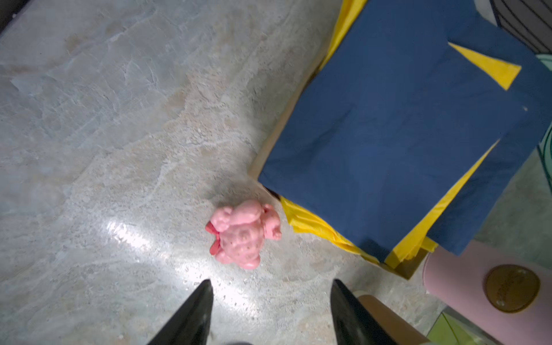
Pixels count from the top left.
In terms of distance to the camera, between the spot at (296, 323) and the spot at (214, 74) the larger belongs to the spot at (296, 323).
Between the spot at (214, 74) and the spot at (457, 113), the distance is 234 mm.
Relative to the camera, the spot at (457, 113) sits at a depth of 188 mm.
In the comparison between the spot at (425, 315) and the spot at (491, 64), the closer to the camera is the spot at (491, 64).
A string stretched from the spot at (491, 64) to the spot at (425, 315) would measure 364 mm.
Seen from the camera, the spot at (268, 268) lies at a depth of 225 mm.
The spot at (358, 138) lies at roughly 165 mm from the camera.
